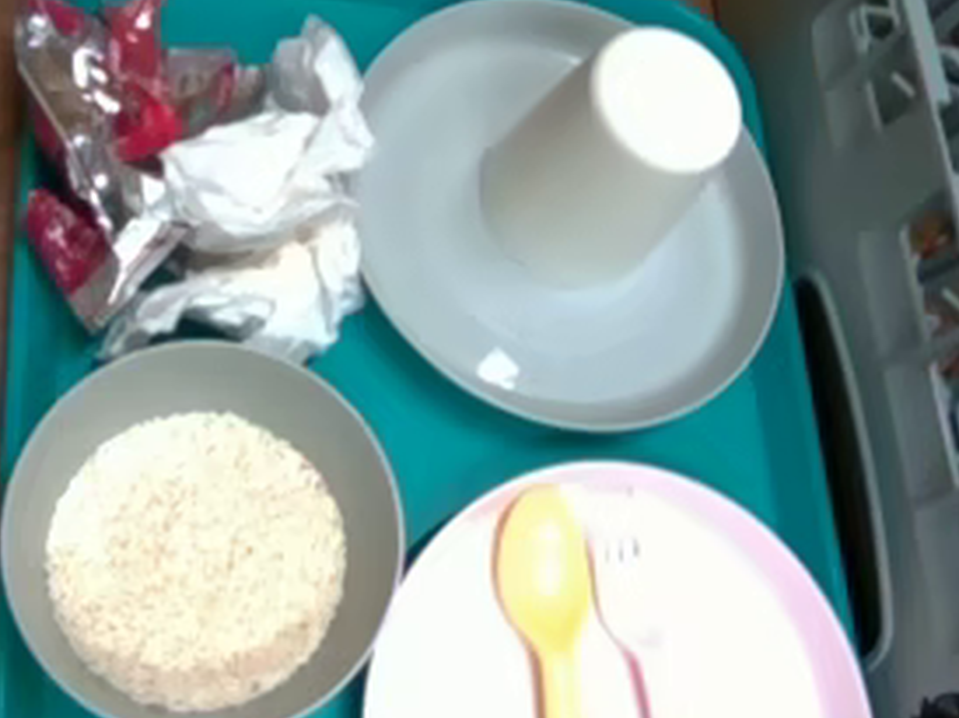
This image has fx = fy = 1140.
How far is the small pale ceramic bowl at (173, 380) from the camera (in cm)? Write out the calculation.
True size ≈ 12.1 cm
Edges: (10, 480), (385, 605)
Apparent size = √((385 − 10)² + (605 − 480)²) = 395 px
Distance from the camera = focal length × true size / apparent size = 1140 × 12.1 / 395 = 34.9 cm
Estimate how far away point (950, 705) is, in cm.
9.0
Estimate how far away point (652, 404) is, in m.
0.44
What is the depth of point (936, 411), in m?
0.40
